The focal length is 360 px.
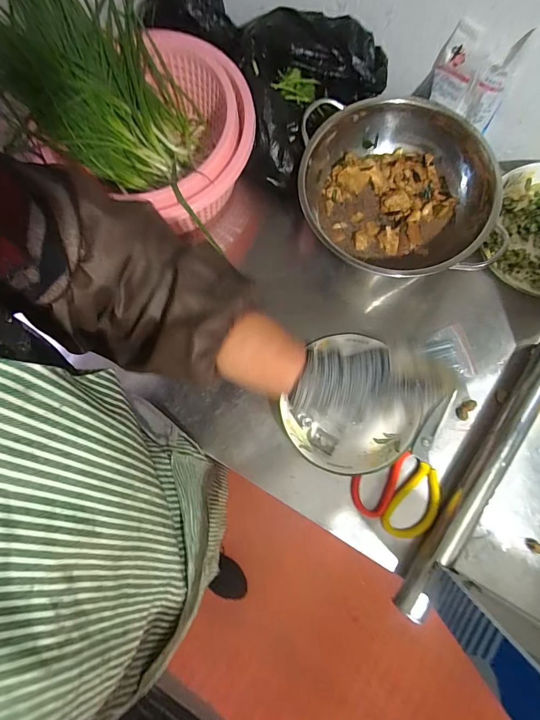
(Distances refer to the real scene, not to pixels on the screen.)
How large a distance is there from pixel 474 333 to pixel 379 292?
15.1 centimetres

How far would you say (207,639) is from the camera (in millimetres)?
1121

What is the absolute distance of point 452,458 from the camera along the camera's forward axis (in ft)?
1.57

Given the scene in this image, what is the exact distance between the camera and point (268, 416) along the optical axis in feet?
1.61

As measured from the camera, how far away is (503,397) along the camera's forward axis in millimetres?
491

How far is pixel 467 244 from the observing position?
0.47m

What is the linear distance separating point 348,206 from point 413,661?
1.22 m

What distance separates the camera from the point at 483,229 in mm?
462

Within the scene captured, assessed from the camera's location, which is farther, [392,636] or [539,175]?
[392,636]

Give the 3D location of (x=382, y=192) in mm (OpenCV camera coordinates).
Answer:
(167, -248, 537)

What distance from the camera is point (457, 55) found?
0.46 meters

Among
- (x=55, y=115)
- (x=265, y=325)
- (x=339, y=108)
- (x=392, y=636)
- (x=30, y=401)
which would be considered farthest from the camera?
(x=392, y=636)

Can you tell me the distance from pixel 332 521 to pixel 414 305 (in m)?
0.34

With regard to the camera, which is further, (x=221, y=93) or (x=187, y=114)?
(x=187, y=114)

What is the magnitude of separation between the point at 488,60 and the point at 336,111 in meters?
0.19

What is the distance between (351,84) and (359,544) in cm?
61.5

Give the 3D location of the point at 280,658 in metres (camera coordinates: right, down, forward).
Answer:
(0.032, 0.903, 1.097)

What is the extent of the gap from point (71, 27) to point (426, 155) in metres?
0.50

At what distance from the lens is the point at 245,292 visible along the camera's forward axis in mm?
294

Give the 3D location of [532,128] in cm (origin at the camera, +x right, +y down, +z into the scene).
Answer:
(36.2, -32.0, 50.1)

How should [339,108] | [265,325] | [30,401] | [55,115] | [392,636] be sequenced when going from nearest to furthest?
[30,401], [265,325], [55,115], [339,108], [392,636]

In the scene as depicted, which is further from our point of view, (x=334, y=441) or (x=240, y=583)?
(x=240, y=583)

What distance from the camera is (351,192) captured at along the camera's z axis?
0.54m
